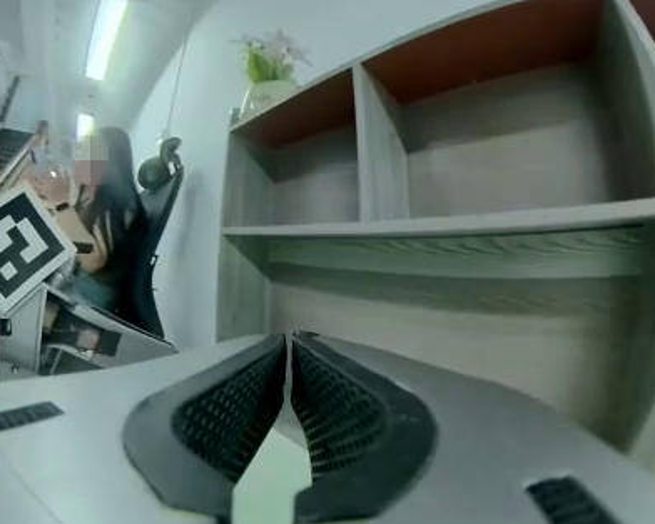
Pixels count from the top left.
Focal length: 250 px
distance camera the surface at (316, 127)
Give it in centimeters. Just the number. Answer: 44.3
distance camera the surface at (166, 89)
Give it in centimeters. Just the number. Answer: 130.4
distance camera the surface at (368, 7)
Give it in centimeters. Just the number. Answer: 37.9
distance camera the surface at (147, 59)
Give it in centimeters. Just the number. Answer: 165.3
